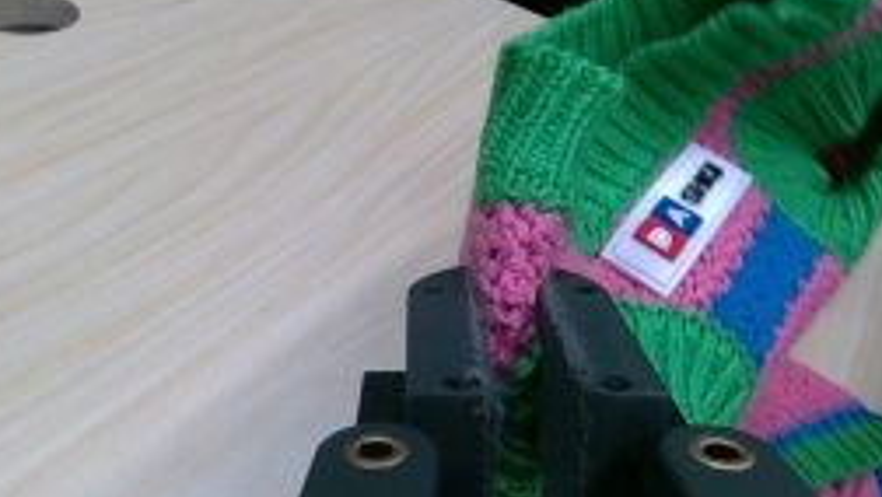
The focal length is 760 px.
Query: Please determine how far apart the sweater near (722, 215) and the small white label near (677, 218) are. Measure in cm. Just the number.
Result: 1.0
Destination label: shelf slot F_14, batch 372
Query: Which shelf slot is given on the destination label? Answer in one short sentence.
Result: The shelf slot is F_14.
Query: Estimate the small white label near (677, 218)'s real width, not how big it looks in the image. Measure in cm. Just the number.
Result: 1.3
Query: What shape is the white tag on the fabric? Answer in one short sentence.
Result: The white tag is rectangular.
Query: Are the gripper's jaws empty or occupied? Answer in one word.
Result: Occupied
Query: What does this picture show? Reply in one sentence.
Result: A black gripper is holding a green, pink and blue knitted item with a white label above a pale wood-grain surface.
